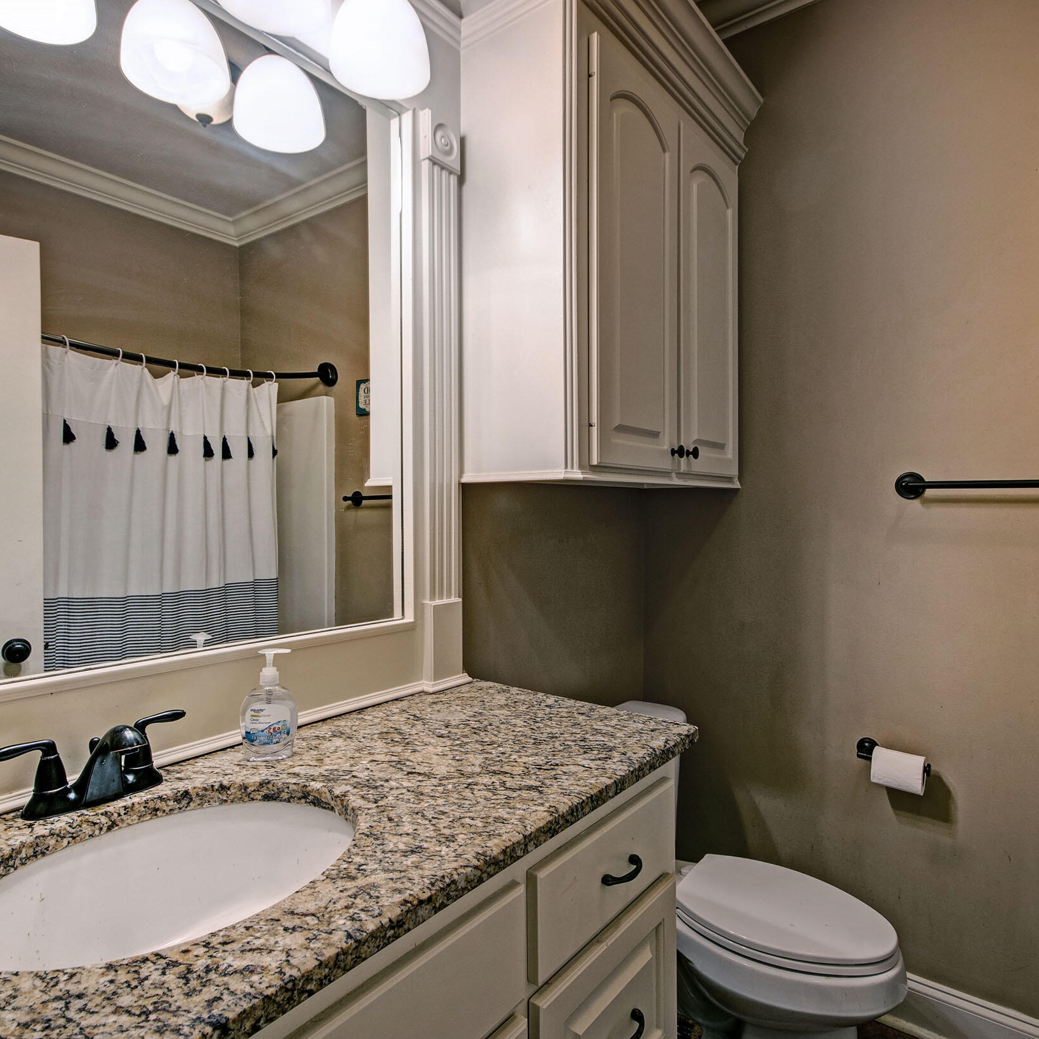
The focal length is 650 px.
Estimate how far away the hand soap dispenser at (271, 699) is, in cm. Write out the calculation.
Edges: (267, 648), (266, 761)
Real span ≈ 16.7 cm
Span in the image = sqrt((267 - 266)^2 + (761 - 648)^2) = 113 px
Distance from the camera = focal length * real span / span in the image = 650 * 16.7 / 113 = 96.1 cm
